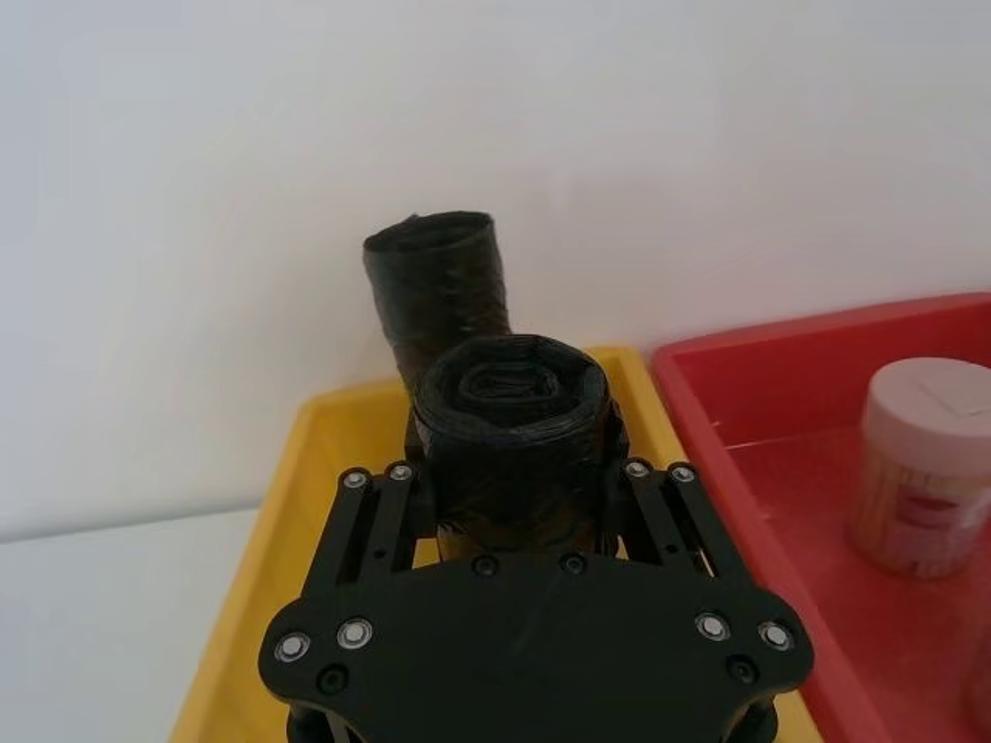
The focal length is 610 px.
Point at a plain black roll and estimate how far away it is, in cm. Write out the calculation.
Position in the image: (442, 287)
Opposite edges: (376, 311), (503, 275)
Span in the image = sqrt((503 - 376)**2 + (311 - 275)**2) = 132 px
Actual span ~ 5.2 cm
Depth = focal length * actual span / span in the image = 610 * 5.2 / 132 = 24.0 cm
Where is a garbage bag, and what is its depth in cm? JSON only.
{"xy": [504, 420], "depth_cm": 15.9}
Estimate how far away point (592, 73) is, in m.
0.263
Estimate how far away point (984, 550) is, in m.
0.271
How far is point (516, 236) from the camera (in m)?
0.310
